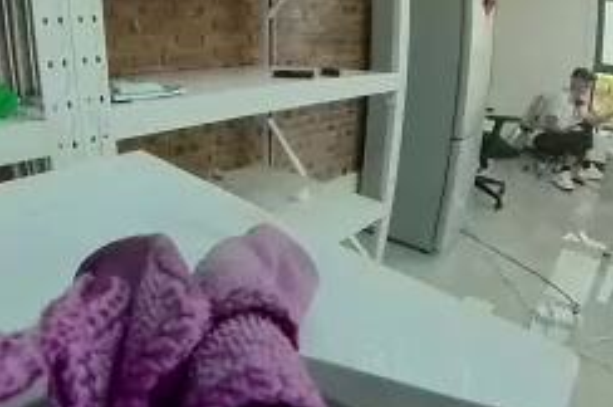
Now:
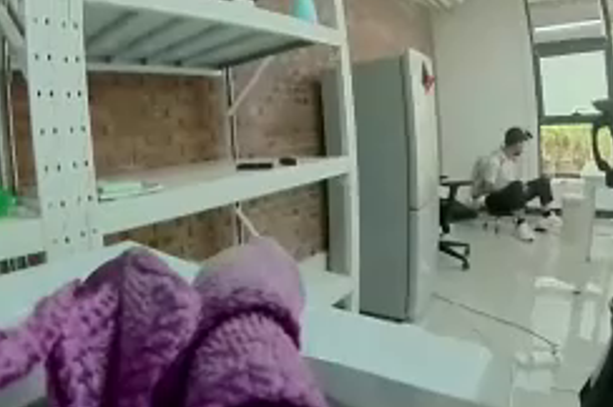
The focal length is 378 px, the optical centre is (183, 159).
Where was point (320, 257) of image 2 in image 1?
[351, 177]
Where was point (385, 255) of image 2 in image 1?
[420, 183]
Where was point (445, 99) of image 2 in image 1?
[502, 26]
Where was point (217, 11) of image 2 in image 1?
out of view
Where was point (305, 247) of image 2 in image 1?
[337, 165]
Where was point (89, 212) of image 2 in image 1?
[100, 114]
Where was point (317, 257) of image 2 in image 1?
[349, 177]
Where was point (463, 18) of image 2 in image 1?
out of view
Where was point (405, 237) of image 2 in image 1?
[444, 167]
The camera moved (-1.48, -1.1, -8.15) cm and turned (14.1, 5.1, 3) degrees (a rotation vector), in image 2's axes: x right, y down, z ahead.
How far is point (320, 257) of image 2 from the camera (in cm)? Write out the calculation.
In image 1: (351, 177)
Lens distortion: too large to triangulate
Depth by eye ≈ 231.2 cm
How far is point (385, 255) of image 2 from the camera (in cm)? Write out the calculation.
In image 1: (420, 183)
Lens distortion: too large to triangulate
Depth by eye ≈ 197.3 cm
